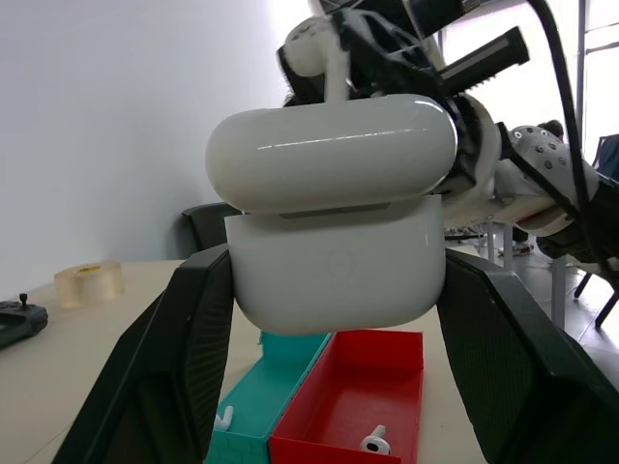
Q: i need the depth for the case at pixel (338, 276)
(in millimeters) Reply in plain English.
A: 87 mm from the camera.
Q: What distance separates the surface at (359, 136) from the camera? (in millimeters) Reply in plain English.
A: Close to 72 mm.
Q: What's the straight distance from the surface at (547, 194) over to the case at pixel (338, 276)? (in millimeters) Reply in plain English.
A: It's about 218 mm.
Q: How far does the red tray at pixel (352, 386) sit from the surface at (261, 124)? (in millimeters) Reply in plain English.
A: 320 mm or so.
